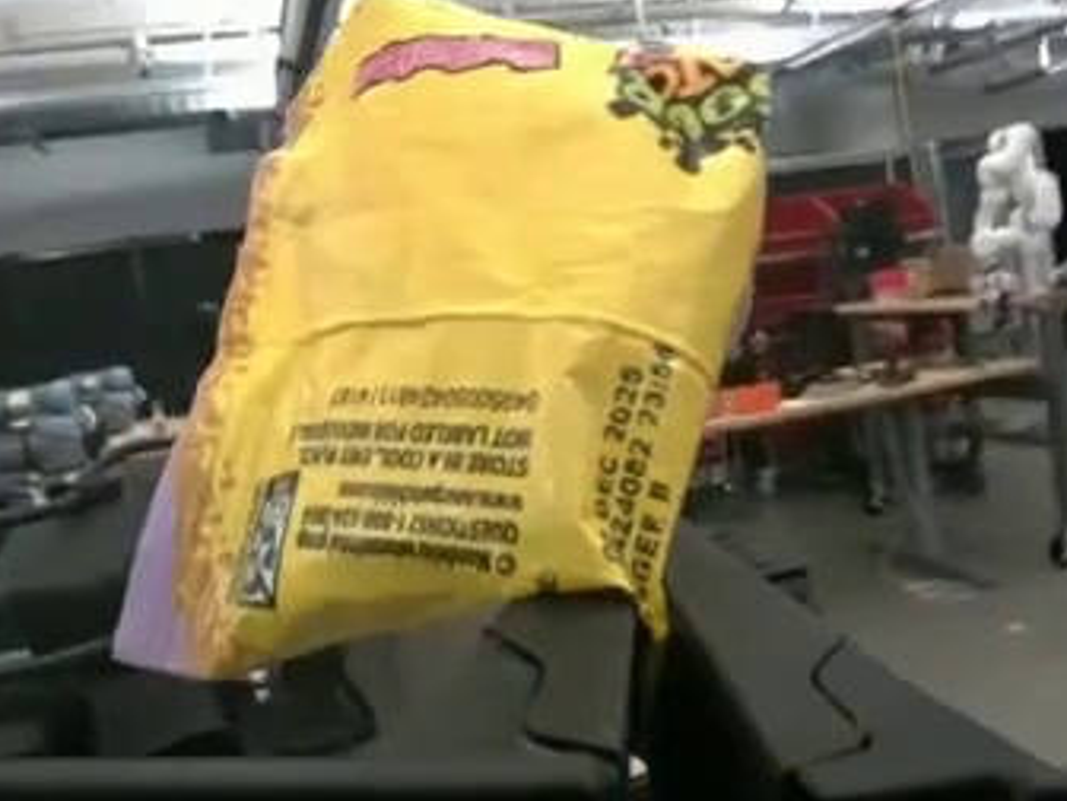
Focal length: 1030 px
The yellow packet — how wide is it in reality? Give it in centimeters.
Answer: about 4.9 cm
